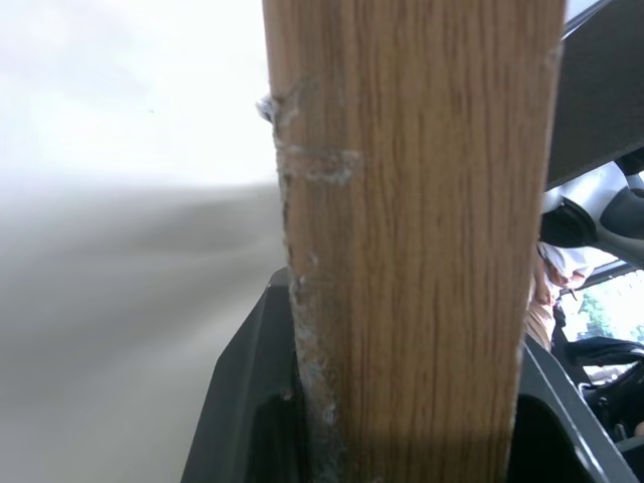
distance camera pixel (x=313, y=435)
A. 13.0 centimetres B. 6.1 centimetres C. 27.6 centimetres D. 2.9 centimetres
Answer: B. 6.1 centimetres
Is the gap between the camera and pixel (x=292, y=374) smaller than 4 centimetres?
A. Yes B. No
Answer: B. No
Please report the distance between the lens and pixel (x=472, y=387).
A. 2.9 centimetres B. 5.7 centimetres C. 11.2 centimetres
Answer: B. 5.7 centimetres
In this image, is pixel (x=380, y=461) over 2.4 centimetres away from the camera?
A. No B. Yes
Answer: B. Yes
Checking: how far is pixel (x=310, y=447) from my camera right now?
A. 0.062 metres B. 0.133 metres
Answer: A. 0.062 metres
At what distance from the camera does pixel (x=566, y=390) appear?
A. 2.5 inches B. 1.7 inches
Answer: A. 2.5 inches
